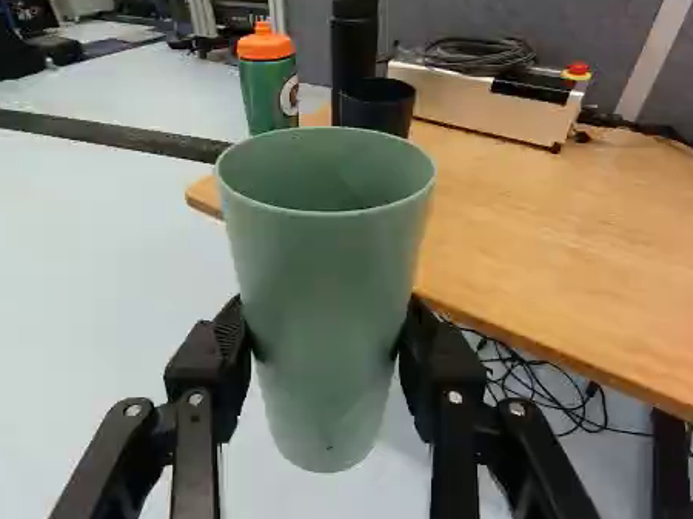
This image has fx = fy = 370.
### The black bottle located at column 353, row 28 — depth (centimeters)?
51.1 centimeters

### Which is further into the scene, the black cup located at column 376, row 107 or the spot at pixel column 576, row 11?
the spot at pixel column 576, row 11

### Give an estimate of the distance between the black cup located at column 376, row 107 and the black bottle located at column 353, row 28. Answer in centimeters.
21.8 centimeters

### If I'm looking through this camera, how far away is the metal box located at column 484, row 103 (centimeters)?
65.3 centimeters

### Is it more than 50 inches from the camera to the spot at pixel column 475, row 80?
no

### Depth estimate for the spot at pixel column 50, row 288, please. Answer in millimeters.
1249 millimeters

